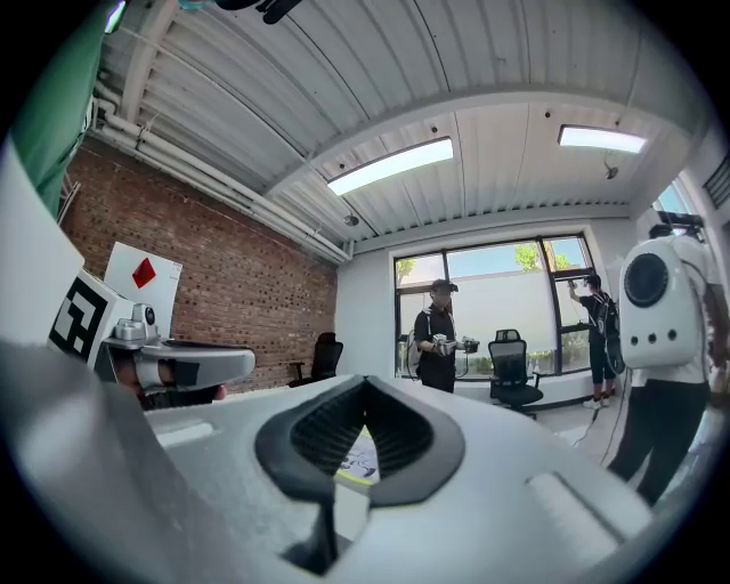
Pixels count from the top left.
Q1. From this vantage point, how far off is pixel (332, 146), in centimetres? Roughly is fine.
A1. around 123 centimetres

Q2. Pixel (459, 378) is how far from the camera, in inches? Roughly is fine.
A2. around 89 inches

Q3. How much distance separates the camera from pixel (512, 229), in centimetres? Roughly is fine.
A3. around 203 centimetres

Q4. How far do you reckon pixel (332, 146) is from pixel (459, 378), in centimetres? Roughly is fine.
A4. around 326 centimetres

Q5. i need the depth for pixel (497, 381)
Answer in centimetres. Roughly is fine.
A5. around 162 centimetres

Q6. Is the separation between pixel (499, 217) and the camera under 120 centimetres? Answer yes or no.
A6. no

